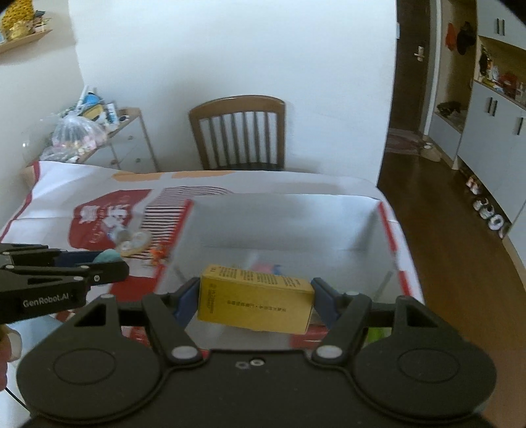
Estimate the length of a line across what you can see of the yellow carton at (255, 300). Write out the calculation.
Actual size ≈ 3.3 cm
Opposite edges: (250, 330), (260, 272)
Size in pixels = √((260 − 250)² + (330 − 272)²) = 59 px
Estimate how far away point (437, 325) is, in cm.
6.1
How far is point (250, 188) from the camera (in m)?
0.530
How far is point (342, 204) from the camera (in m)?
0.327
